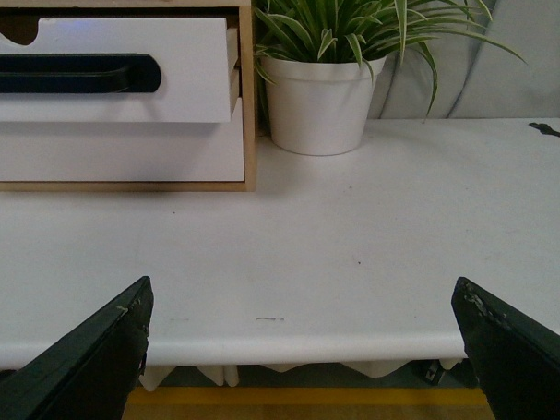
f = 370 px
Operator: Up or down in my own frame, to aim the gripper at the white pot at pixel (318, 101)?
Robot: Down.
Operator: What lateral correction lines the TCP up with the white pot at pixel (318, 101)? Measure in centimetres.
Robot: Right by 6.1cm.
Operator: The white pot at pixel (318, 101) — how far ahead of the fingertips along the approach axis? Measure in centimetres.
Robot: 41.2cm.
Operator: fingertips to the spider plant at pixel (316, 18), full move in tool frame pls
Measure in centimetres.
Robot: Right by 5.6cm, up by 4.0cm and forward by 44.0cm.
